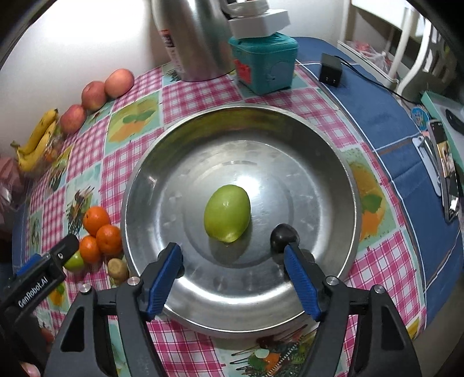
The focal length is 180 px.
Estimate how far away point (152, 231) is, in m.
0.179
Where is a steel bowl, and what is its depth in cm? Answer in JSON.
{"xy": [342, 162], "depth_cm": 14.7}
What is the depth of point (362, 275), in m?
0.136
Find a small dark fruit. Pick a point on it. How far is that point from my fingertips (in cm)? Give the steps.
Where the fingertips would meet: pixel (232, 248), depth ≈ 12.9 cm
Small dark fruit: pixel (283, 236), depth ≈ 14.6 cm
Ahead = object depth − fingertip depth = 14.6 − 12.9 = 1.7 cm
Right of the fingertips ≈ 4.4 cm
Down from the fingertips ≈ -0.5 cm
Total distance = √(ahead² + right² + down²) = √(1.7² + 4.4² + (-0.5)²) = 4.7 cm
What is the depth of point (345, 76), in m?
0.237
